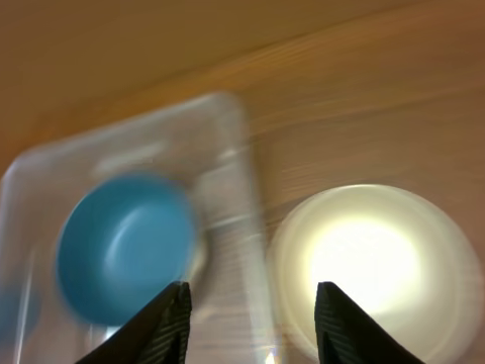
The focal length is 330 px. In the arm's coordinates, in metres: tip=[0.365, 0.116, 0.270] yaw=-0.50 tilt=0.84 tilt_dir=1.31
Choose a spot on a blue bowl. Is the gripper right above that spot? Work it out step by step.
Blue bowl: at (126, 243)
Spot straight below the gripper: (314, 309)
Offset right in the picture: about -0.221 m
Offset up in the picture: about 0.075 m
Picture right, in the arm's axes = (cos(yaw), sin(yaw)) = (cos(-0.50), sin(-0.50)) = (0.878, -0.479)
Picture up, in the arm's axes = (-sin(yaw), cos(yaw)) = (0.479, 0.878)
Move = offset right * picture right + offset up * picture up = -0.221 * (0.878, -0.479) + 0.075 * (0.479, 0.878) = (-0.158, 0.172) m
New position = tip + move = (0.365, 0.116) + (-0.158, 0.172) = (0.207, 0.288) m
Length of the move = sqrt((-0.158)^2 + 0.172^2) = 0.234 m
Lined up (within 0.02 m)? 0.234 >= 0.02, so no
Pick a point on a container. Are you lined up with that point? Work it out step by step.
Container: at (181, 142)
Spot straight below the gripper: (314, 309)
Offset right in the picture: about -0.141 m
Offset up in the picture: about 0.186 m
Picture right, in the arm's axes = (cos(yaw), sin(yaw)) = (cos(-0.50), sin(-0.50)) = (0.878, -0.479)
Picture up, in the arm's axes = (-sin(yaw), cos(yaw)) = (0.479, 0.878)
Move = offset right * picture right + offset up * picture up = -0.141 * (0.878, -0.479) + 0.186 * (0.479, 0.878) = (-0.035, 0.231) m
New position = tip + move = (0.365, 0.116) + (-0.035, 0.231) = (0.330, 0.347) m
Length of the move = sqrt((-0.035)^2 + 0.231^2) = 0.234 m
Lined up (within 0.02 m)? 0.234 >= 0.02, so no
